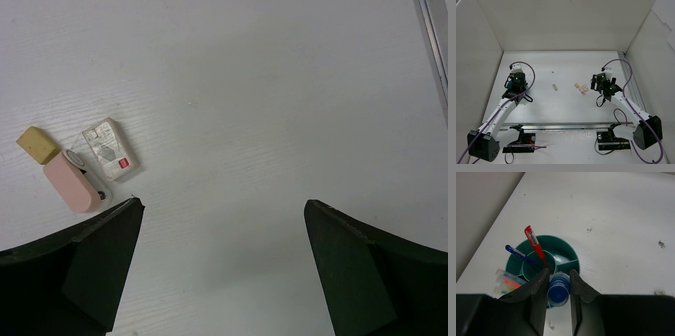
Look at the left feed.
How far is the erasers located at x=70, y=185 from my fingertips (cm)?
15.8 cm
